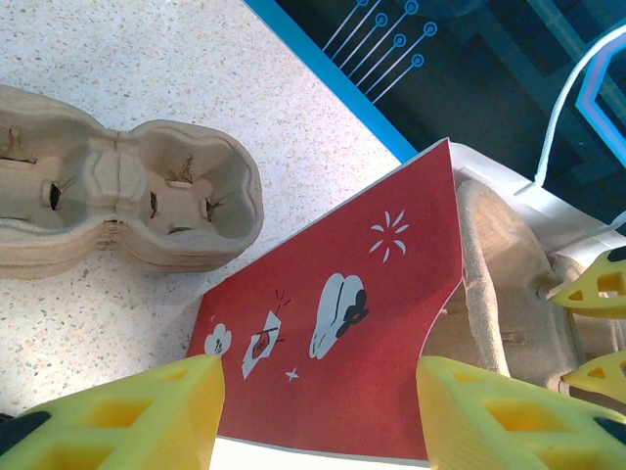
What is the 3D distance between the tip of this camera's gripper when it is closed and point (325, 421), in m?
0.036

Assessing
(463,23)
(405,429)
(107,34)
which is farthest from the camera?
(463,23)

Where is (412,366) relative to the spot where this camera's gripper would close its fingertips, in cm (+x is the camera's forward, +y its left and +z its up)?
(0.5, -2.4, 0.0)

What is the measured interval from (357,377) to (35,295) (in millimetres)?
268

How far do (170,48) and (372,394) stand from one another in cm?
43.7

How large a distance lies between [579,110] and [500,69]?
111 millimetres

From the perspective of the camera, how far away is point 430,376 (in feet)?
0.269

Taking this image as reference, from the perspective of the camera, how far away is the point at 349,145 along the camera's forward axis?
20.58 inches

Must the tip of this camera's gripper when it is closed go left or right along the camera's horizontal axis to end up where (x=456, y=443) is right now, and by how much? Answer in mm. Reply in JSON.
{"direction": "right", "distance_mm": 25}

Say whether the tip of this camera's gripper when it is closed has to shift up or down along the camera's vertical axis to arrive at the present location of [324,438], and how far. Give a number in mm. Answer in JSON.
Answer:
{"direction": "down", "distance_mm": 29}

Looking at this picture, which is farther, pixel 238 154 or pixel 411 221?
pixel 238 154

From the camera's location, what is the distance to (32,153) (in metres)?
0.251

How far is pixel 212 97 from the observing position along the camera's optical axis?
0.426 m

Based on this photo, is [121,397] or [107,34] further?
[107,34]

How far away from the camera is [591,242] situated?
20.4 centimetres

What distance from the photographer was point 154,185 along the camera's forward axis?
29.9 cm

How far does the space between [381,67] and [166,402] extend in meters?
0.577

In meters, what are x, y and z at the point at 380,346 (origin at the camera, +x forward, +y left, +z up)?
(0.112, -0.020, -0.033)

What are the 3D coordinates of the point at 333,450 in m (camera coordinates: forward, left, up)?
(0.112, -0.006, -0.064)

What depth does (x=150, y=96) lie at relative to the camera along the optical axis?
38.4cm

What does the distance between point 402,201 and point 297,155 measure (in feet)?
1.135

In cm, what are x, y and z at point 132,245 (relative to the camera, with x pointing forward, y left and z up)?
(25.1, 12.0, -0.7)

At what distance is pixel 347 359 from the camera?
0.121m

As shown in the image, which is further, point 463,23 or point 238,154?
point 463,23

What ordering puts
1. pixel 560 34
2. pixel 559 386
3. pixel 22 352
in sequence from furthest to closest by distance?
pixel 560 34, pixel 22 352, pixel 559 386

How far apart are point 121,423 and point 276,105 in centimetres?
44.9

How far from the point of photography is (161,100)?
1.280 feet
